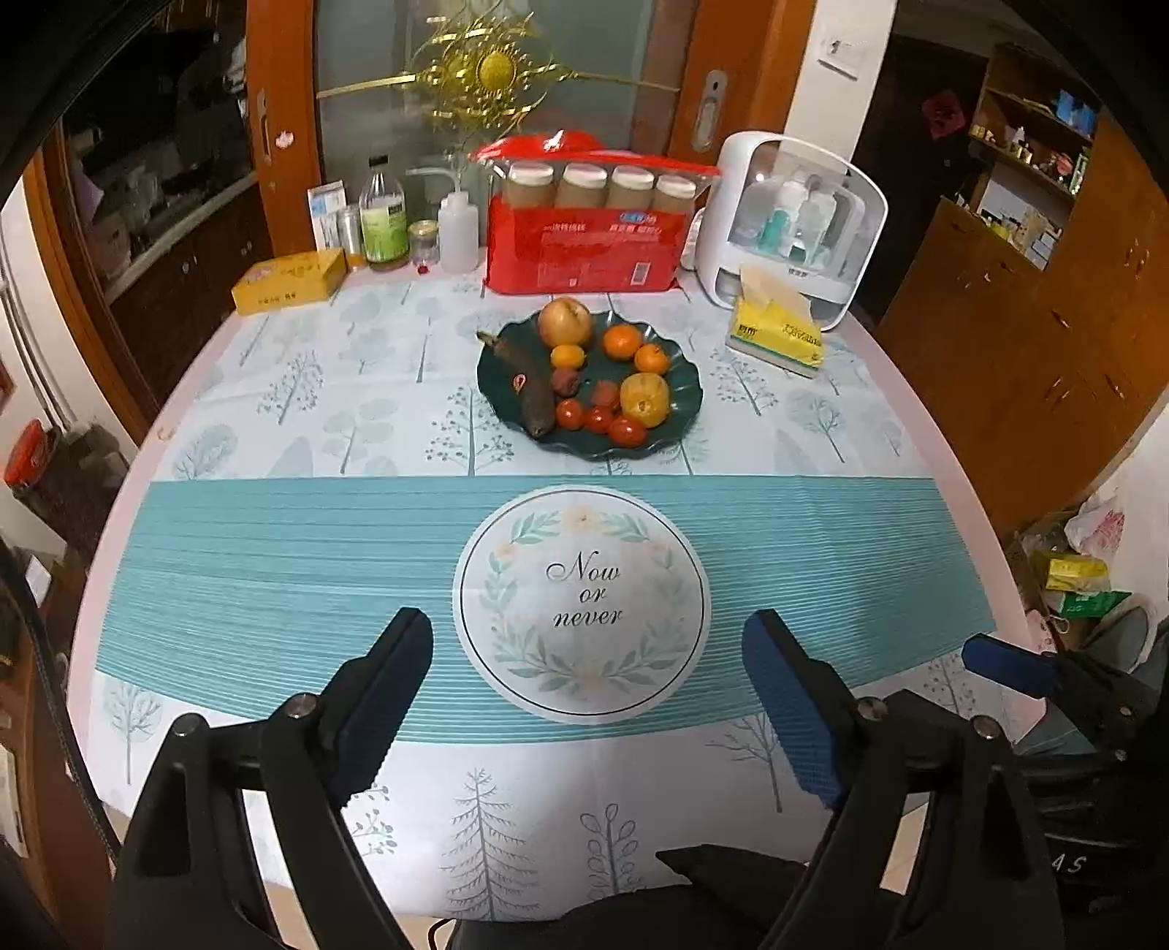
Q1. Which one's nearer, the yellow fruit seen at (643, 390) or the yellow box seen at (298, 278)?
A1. yellow fruit

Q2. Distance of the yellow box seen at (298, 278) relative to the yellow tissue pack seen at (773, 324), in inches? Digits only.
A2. 27.0

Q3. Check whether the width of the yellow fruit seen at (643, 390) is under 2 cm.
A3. No.

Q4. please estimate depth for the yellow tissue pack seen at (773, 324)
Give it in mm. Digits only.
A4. 532

